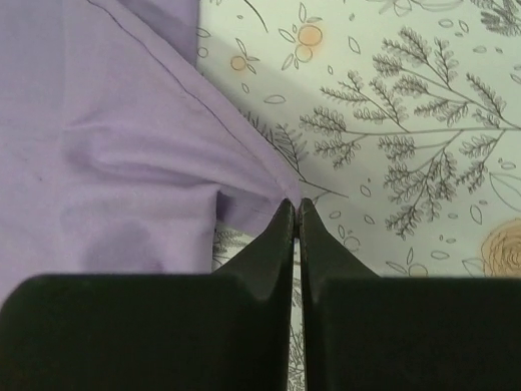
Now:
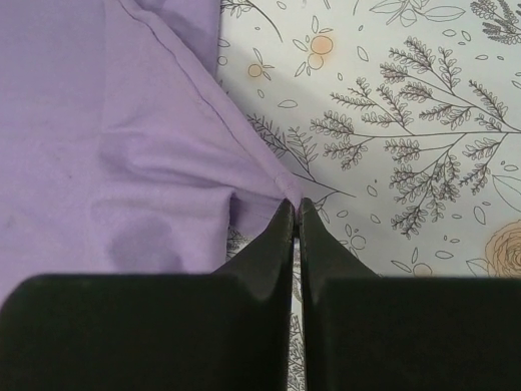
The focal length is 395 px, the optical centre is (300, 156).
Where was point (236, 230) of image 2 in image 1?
[224, 232]
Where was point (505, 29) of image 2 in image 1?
[504, 19]
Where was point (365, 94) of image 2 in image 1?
[357, 89]
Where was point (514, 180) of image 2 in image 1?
[511, 179]
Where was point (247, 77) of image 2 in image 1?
[231, 70]
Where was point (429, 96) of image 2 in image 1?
[424, 91]
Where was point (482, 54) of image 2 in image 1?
[480, 46]
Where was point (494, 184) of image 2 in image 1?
[491, 183]
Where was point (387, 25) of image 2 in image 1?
[380, 14]
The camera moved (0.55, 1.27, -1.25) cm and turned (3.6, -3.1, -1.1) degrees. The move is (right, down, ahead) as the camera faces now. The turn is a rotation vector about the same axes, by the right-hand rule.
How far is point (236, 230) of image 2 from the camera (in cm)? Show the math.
Same point in image 1: (224, 232)
Lens distortion: small
Without the rotation = (224, 232) rotated by (-3.6, 3.1, 1.1) degrees = (243, 256)
Parallax in y = 256 − 230 = 26 px
Pixels from centre = 256 − 156 = 100 px
Depth = (focal length × move down − pixels from centre × move ahead) ÷ parallax = (395 × 1.27 − 100 × (-1.25)) ÷ 26 = (501.65 − (-125)) ÷ 26 = 626.65 ÷ 26 = 24.1 cm
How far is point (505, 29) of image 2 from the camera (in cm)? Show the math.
Same point in image 1: (504, 19)
Lens distortion: small
Without the rotation = (504, 19) rotated by (-3.6, 3.1, 1.1) degrees = (530, 47)
Parallax in x = 530 − 505 = 25 px
Pixels from centre = 530 − 300 = 230 px
Depth = (focal length × move right − pixels from centre × move ahead) ÷ parallax = (395 × 0.55 − 230 × (-1.25)) ÷ 25 = (217.25 − (-287.5)) ÷ 25 = 504.75 ÷ 25 = 20.2 cm
